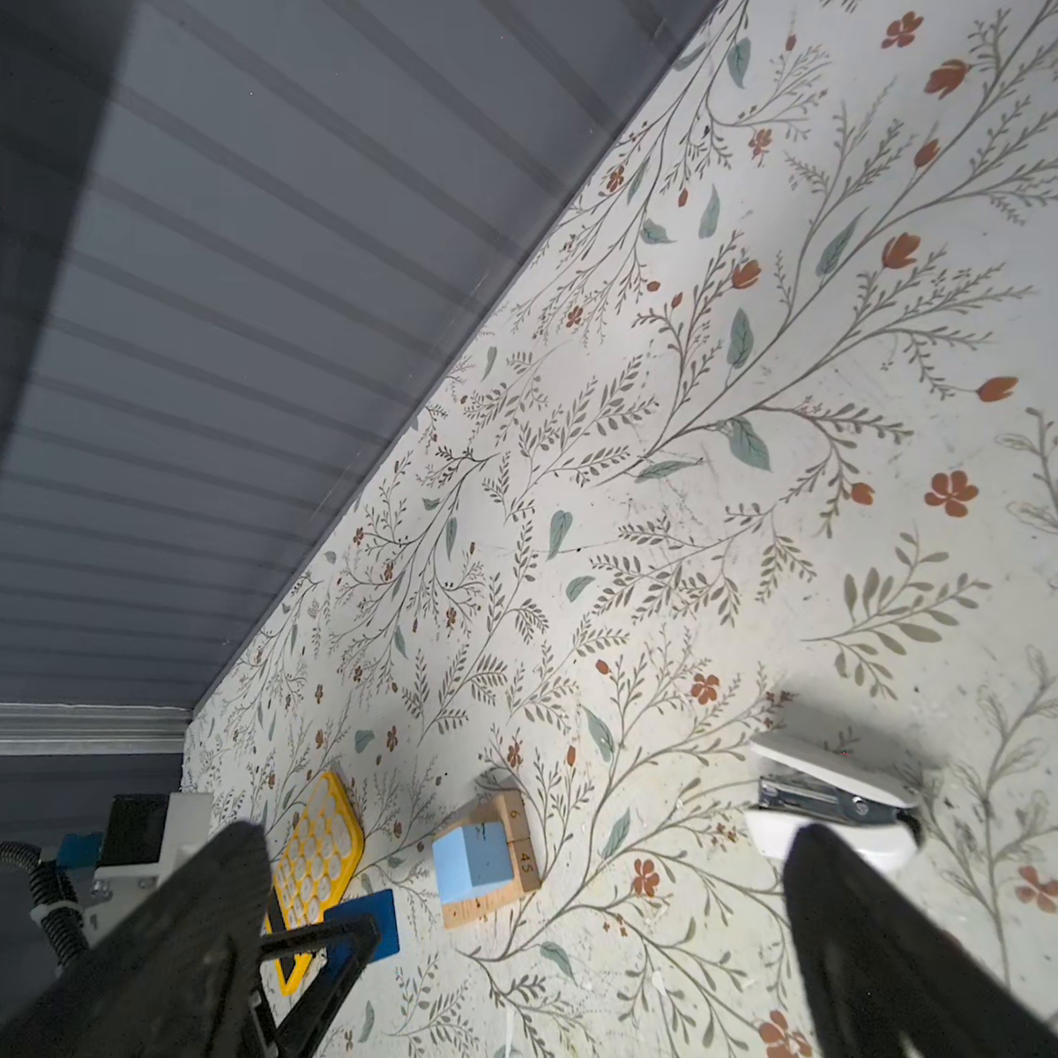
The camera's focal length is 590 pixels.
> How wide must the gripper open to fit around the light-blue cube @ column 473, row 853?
around 0.041 m
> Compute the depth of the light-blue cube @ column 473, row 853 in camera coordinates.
around 0.319 m
